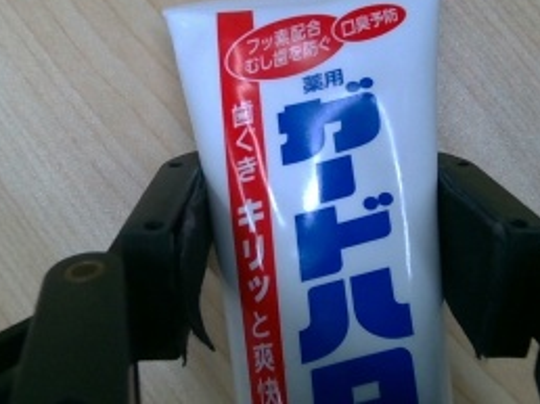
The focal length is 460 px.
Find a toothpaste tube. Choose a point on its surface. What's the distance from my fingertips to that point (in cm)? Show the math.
Where the fingertips would meet: pixel (311, 179), depth ~ 11.2 cm
Toothpaste tube: pixel (308, 65), depth ~ 7.8 cm
Forward = object depth - fingertip depth = 7.8 - 11.2 = -3.4 cm
Right of the fingertips ~ -0.3 cm
Down from the fingertips ~ -2.1 cm
Distance = sqrt(forward**2 + right**2 + down**2) = sqrt((-3.4)**2 + (-0.3)**2 + (-2.1)**2) = 4.0 cm
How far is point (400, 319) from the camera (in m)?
0.079
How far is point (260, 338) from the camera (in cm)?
7.9
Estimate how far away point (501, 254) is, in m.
0.067
